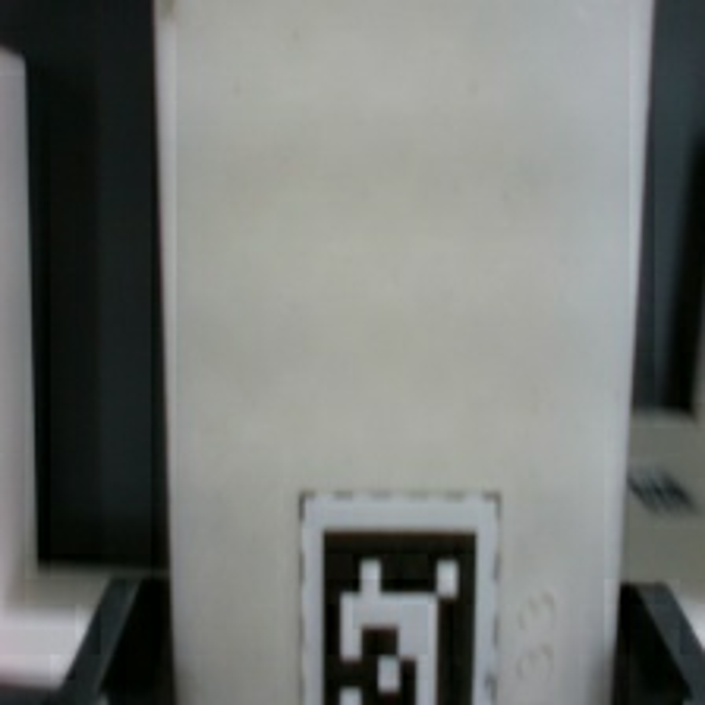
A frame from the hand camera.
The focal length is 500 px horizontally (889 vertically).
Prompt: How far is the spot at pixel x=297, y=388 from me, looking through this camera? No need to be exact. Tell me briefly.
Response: Depth: 7 centimetres.

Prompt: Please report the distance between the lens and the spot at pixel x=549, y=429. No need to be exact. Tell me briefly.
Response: 7 centimetres or so.

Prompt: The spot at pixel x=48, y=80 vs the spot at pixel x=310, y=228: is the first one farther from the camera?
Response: Yes.

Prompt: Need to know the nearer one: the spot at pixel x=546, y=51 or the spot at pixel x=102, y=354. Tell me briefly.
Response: Going with the spot at pixel x=546, y=51.

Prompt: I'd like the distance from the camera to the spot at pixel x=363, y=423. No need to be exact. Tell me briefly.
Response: Depth: 7 centimetres.

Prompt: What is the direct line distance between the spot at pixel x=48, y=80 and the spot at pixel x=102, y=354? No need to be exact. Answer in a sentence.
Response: It's about 8 centimetres.

